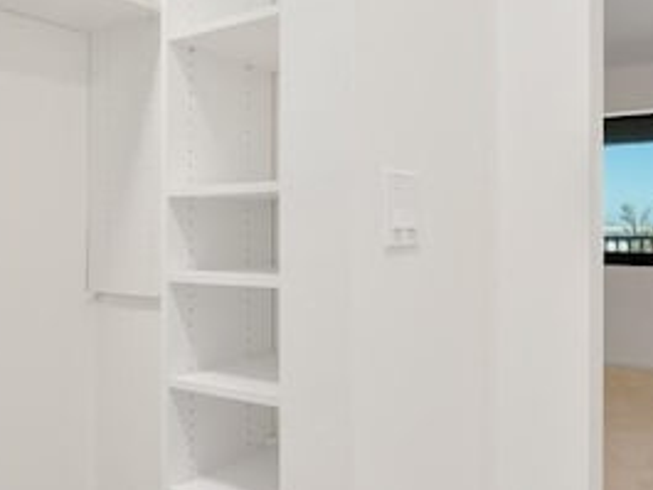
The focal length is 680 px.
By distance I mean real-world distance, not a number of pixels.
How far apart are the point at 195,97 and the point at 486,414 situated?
97 cm

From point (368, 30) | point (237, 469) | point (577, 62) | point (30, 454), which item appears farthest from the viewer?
point (30, 454)

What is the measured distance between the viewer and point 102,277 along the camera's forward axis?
2.23 metres

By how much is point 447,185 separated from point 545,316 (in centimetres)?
38

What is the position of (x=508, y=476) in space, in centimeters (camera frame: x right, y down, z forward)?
(40, 50, 149)

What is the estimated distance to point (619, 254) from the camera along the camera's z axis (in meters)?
5.82

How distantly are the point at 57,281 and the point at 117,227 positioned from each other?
260 millimetres

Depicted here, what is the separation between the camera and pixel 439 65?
49.1 inches

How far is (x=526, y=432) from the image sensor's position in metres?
1.46

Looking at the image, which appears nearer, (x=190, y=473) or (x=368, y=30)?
(x=368, y=30)

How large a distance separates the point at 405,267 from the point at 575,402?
1.76ft

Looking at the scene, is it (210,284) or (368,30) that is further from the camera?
(210,284)

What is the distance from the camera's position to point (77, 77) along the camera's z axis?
2207mm

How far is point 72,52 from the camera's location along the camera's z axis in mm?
2185

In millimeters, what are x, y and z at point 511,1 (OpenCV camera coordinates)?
(400, -529, 1436)

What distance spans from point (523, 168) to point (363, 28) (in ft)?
1.88

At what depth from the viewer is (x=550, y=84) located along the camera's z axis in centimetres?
140

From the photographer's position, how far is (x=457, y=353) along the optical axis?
1.34m

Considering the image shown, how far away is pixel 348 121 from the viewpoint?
1029 mm

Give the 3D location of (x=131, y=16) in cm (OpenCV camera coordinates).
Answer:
(-60, -71, 207)

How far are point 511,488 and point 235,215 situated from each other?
0.89 meters

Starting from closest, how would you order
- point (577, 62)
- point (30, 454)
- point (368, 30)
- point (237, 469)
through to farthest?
1. point (368, 30)
2. point (577, 62)
3. point (237, 469)
4. point (30, 454)

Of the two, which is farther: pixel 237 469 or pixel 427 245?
pixel 237 469
